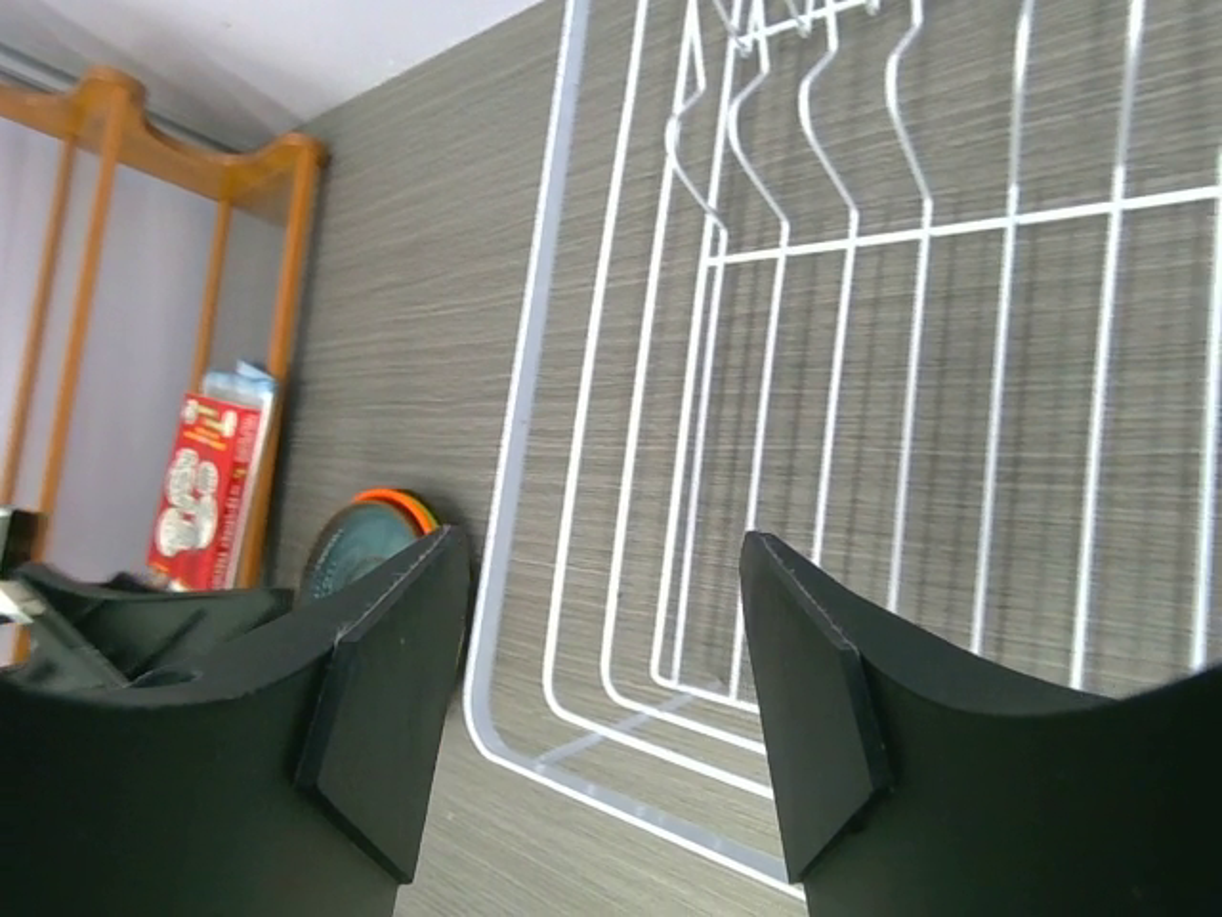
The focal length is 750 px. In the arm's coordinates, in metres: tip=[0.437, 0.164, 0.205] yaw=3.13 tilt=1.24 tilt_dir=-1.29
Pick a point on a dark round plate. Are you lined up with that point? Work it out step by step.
Dark round plate: pixel (363, 535)
Where the gripper would land if lowered vertically: (913, 600)
Error right in the picture ≈ -0.335 m
Error up in the picture ≈ 0.053 m
Picture right, in the arm's axes = (cos(yaw), sin(yaw)) = (cos(3.13), sin(3.13)) = (-1.000, 0.012)
Picture up, in the arm's axes = (-sin(yaw), cos(yaw)) = (-0.012, -1.000)
Move = error right × picture right + error up × picture up = -0.335 × (-1.000, 0.012) + 0.053 × (-0.012, -1.000) = (0.334, -0.057) m
Goal = tip + move = (0.437, 0.164) + (0.334, -0.057) = (0.771, 0.107) m
Length of the move = √(0.334² + (-0.057)²) = 0.339 m
Lined up (within 0.02 m)? 0.339 ≥ 0.02, so no
